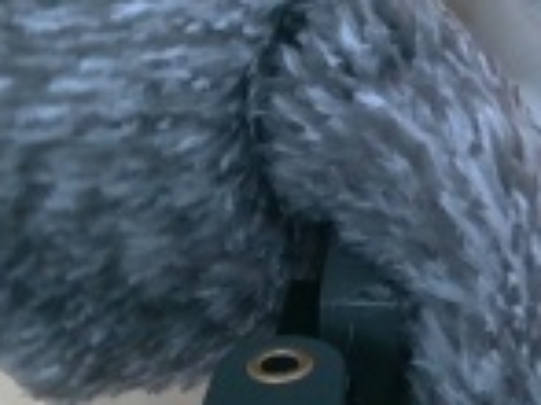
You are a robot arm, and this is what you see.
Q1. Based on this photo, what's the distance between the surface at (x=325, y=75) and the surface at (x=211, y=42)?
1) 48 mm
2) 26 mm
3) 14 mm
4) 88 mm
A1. 3

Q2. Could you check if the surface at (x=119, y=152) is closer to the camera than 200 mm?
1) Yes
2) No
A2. 1

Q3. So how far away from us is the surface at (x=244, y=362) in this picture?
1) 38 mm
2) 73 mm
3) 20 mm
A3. 2

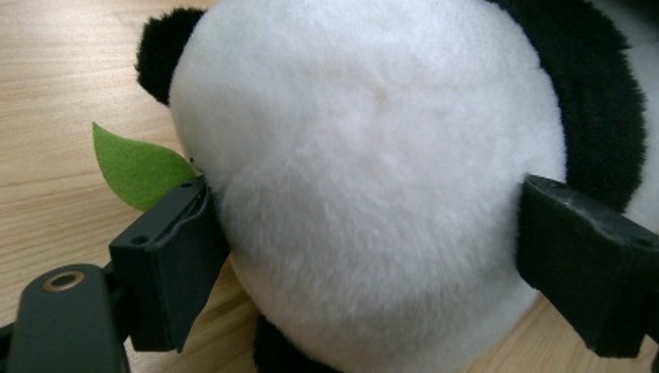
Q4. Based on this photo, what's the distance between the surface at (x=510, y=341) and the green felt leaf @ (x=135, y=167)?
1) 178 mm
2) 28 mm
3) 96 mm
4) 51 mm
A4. 1

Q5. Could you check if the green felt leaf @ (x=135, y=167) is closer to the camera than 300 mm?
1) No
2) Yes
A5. 2

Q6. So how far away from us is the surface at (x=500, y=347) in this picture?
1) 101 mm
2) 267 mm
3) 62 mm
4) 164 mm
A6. 4

